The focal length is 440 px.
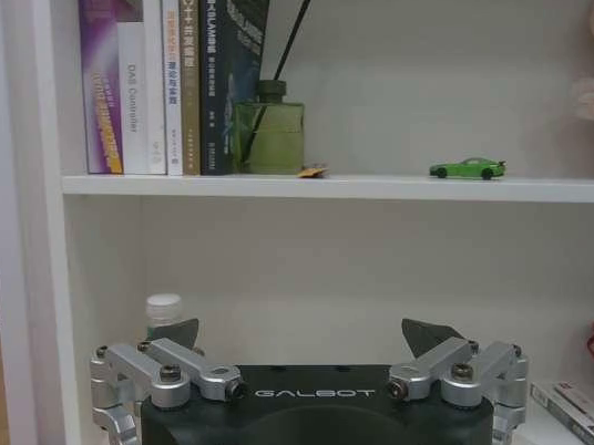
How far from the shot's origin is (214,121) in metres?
0.48

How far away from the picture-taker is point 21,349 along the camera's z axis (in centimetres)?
72.3

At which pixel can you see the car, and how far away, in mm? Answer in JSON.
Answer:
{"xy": [466, 169], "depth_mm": 507}

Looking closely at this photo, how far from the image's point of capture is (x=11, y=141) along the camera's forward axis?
0.67 m

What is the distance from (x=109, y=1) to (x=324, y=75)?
0.31 metres

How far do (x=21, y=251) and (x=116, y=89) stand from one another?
0.39m

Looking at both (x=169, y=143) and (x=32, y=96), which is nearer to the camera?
(x=169, y=143)

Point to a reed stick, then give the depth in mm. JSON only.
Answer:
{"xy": [297, 24], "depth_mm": 544}

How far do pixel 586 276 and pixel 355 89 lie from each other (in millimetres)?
476

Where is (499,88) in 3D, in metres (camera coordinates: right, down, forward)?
(0.301, -0.201, 0.661)

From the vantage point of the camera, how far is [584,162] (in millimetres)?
677

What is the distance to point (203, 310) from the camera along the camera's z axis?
71.3 centimetres

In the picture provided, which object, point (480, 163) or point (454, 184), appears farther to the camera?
point (480, 163)

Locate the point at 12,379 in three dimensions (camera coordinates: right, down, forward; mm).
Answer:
(-494, 273, 727)

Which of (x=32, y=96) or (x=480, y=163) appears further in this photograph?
(x=32, y=96)

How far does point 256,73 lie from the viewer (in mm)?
632

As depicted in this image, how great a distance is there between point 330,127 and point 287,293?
273 mm

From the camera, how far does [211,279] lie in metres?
0.71

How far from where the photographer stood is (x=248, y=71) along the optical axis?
596 millimetres
